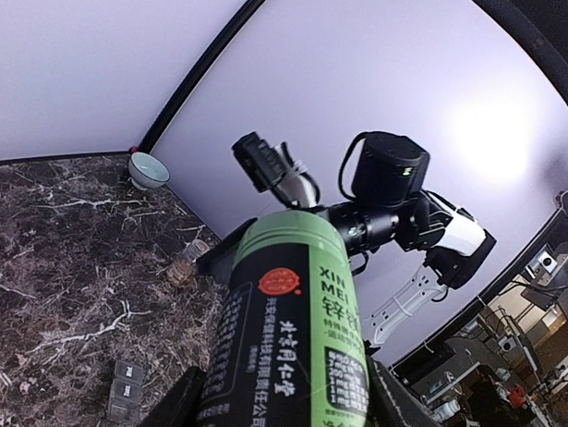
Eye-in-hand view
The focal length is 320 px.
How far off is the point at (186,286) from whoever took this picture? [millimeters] around 590 mm
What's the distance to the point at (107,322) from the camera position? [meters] around 0.399 m
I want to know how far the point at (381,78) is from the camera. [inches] around 28.4 in
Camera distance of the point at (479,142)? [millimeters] around 687 mm
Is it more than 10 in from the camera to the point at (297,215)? no
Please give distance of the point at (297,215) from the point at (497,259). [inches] around 33.0 in
